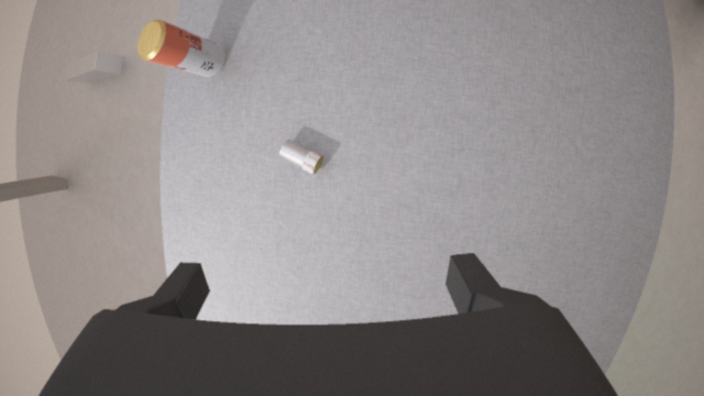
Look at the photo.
| real distance the can @ (179, 48) to the battery @ (301, 156) | 209 mm |
| nearer the camera, the surface at (493, 18) or the surface at (282, 239) | The surface at (493, 18) |
| the battery @ (301, 156) depth value | 362 mm |
